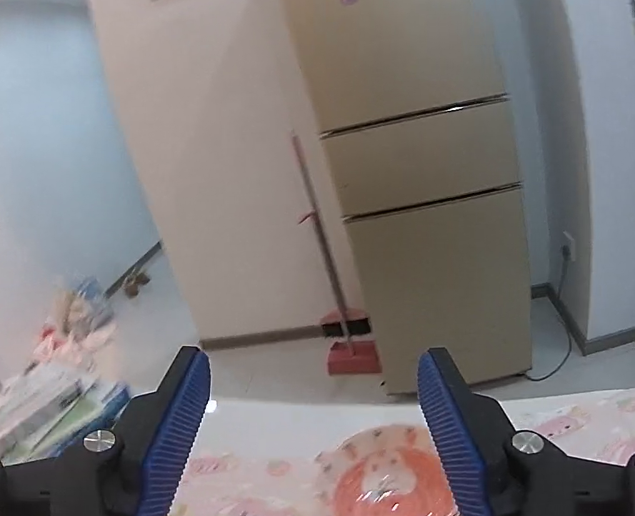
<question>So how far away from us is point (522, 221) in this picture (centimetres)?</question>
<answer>The depth is 114.8 cm.</answer>
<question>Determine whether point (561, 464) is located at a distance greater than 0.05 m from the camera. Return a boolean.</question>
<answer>True</answer>
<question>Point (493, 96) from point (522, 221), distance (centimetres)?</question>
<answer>Looks like 36.3 cm.</answer>
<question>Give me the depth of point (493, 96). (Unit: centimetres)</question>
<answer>It's about 102.3 cm away.</answer>
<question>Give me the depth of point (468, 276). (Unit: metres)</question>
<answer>Point (468, 276) sits about 1.242 m away.</answer>
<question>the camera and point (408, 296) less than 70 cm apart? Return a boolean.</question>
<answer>False</answer>
